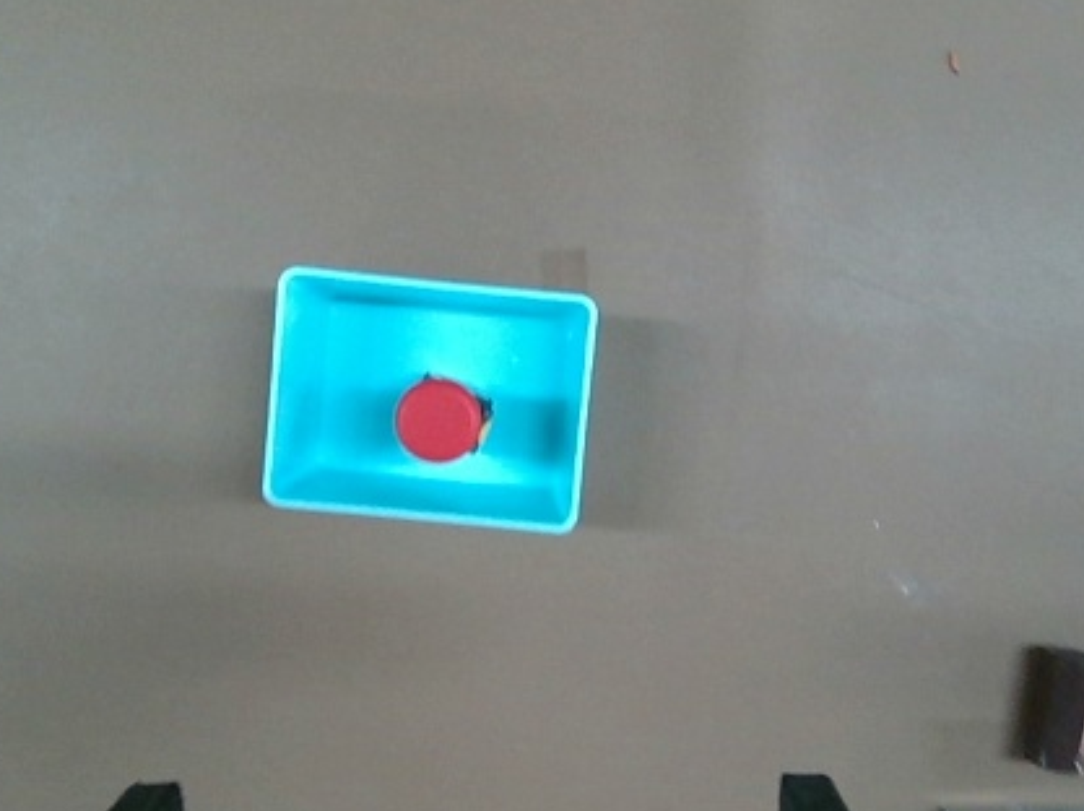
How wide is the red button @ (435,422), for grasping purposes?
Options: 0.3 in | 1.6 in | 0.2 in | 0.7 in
1.6 in
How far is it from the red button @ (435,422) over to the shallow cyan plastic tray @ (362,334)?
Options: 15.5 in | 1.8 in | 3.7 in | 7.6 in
3.7 in
